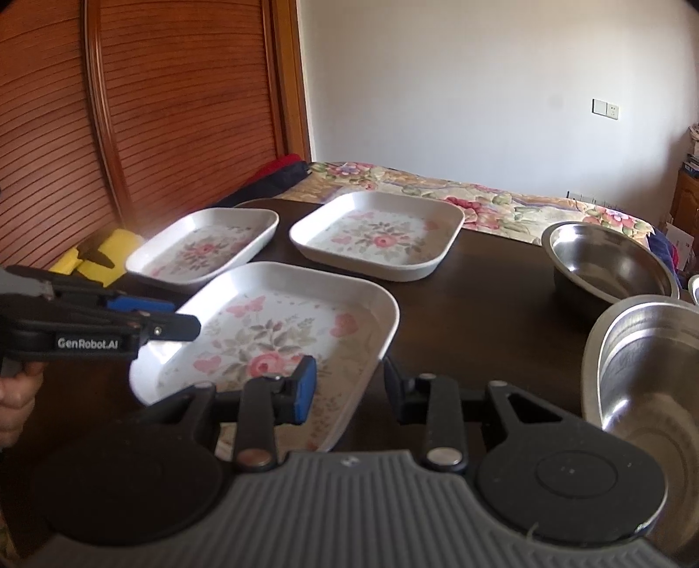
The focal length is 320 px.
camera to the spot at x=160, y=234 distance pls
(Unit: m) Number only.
0.299
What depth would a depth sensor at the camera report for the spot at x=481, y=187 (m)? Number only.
1.171
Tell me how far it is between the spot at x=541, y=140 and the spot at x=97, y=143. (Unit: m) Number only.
2.035
